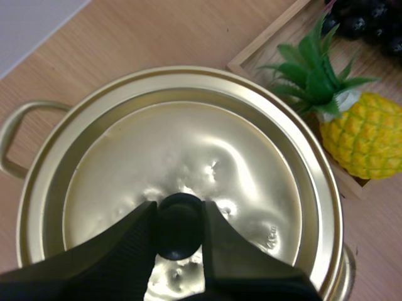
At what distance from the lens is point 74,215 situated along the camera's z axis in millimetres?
137

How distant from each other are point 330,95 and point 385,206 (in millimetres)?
127

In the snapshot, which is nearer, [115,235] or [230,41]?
[115,235]

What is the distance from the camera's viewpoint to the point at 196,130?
141mm

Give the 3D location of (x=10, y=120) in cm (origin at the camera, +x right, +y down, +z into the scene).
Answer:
(-11.1, -1.7, 13.8)

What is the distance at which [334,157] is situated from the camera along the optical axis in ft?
0.63

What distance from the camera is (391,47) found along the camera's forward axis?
0.644ft

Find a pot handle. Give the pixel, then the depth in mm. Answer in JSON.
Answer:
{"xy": [12, 134], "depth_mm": 141}

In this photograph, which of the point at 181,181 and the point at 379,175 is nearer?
the point at 181,181

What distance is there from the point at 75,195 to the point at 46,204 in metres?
0.01

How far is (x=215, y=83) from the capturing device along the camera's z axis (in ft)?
0.46

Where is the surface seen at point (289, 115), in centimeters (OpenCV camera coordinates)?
(4.7, -1.9, 13.7)

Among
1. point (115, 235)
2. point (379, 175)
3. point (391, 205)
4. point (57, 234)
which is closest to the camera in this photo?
point (115, 235)

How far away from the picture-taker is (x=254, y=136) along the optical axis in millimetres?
143

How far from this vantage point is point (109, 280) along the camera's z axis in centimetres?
6.9

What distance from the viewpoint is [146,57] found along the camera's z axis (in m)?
0.23

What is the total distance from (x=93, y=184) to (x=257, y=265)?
10.7cm

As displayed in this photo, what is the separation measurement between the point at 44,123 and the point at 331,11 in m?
0.27
